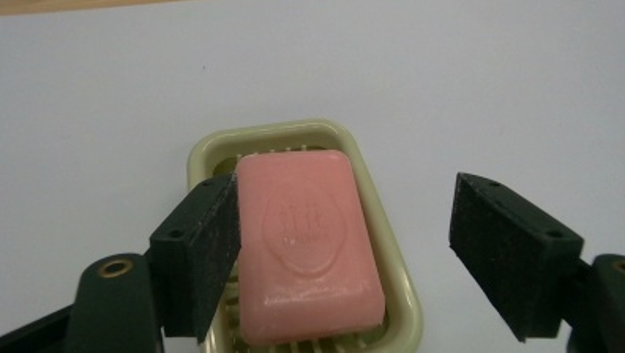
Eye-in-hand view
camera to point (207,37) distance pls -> 10.4 in.
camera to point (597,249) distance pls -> 7.5 in.
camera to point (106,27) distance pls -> 10.3 in.
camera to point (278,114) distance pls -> 8.9 in.
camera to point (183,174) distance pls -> 7.8 in.
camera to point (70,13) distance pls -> 10.5 in.
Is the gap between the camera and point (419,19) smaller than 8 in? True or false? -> False.
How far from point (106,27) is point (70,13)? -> 1.4 in.
